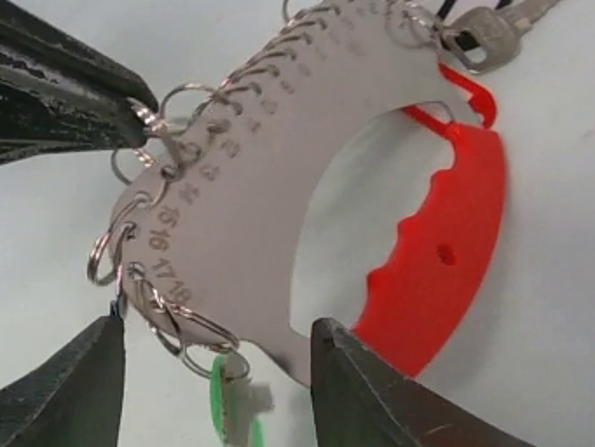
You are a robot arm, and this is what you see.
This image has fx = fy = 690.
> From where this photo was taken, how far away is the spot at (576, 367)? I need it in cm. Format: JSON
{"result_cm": 19.7}
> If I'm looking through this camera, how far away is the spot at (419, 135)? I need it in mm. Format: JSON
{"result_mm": 249}
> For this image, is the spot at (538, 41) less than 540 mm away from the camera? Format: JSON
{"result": true}
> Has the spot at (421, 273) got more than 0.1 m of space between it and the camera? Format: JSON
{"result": true}
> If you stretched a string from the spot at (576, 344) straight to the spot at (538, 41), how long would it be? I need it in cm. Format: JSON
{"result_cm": 10.8}
